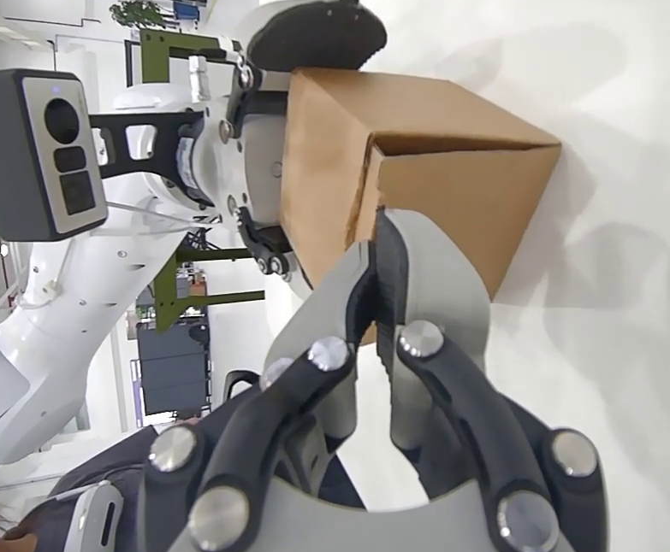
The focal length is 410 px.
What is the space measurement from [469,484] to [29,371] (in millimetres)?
427

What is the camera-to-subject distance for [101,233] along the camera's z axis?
1.023 ft

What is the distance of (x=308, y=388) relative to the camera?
82 mm

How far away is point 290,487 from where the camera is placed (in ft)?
0.225

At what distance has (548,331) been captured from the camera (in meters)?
0.159

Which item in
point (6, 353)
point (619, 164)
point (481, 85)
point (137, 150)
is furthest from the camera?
point (6, 353)

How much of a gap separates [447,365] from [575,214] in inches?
3.87

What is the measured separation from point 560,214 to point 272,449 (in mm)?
132

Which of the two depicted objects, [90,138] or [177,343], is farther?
[177,343]

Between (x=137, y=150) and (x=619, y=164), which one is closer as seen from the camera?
(x=619, y=164)

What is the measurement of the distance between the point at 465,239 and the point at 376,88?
71 millimetres

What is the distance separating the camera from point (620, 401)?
131 mm

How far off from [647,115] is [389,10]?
0.630ft

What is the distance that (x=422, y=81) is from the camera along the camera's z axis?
178mm

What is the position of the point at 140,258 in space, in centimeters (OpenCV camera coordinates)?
(-15.2, -1.4, 33.9)

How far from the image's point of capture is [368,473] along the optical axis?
369 mm

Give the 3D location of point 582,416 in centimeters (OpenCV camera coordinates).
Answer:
(9.4, 5.5, 14.8)

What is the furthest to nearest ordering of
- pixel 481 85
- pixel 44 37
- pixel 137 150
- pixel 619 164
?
1. pixel 44 37
2. pixel 137 150
3. pixel 481 85
4. pixel 619 164

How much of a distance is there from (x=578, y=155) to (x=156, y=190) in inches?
10.15

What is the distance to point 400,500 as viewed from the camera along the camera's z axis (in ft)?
1.044

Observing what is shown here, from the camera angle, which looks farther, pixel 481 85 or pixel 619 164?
pixel 481 85

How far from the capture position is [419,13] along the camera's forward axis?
214 millimetres

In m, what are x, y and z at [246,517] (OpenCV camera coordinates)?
(-0.012, 0.034, 0.061)
